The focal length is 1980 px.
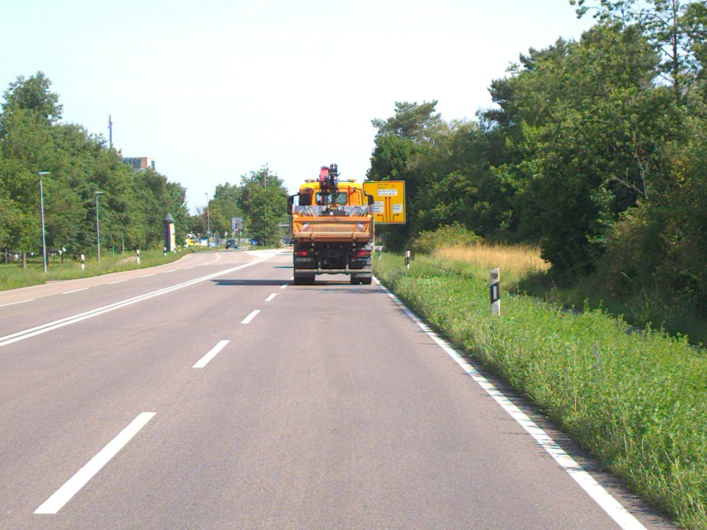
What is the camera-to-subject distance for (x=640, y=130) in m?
51.0

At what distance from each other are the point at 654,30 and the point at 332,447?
133 feet

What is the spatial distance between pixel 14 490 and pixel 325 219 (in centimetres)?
4885

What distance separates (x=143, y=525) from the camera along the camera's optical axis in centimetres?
1047

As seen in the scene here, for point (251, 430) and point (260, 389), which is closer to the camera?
point (251, 430)

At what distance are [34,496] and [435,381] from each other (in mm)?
9609

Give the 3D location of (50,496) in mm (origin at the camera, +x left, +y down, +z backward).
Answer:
(1771, 1341, -11568)

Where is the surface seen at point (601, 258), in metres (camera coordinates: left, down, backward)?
(-6.49, -0.18, -51.85)

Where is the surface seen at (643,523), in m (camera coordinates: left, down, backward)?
(-1.55, 1.37, -10.57)

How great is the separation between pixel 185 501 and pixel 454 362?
12613mm

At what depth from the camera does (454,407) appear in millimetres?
17403

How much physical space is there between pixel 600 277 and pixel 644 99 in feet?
16.2

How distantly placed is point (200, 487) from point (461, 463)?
2.07 m

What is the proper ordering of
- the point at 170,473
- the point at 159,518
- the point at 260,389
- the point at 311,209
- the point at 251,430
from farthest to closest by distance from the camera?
the point at 311,209, the point at 260,389, the point at 251,430, the point at 170,473, the point at 159,518

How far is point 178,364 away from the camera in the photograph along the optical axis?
2313cm

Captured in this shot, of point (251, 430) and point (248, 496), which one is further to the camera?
point (251, 430)

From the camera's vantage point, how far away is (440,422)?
16.1m

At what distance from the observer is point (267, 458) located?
13516mm

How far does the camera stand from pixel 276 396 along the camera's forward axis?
18.6 meters

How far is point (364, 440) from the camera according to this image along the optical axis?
1461 centimetres

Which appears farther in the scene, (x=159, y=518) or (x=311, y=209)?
(x=311, y=209)

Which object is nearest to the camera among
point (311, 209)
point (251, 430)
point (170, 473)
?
point (170, 473)

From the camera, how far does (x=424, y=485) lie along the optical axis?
39.3ft
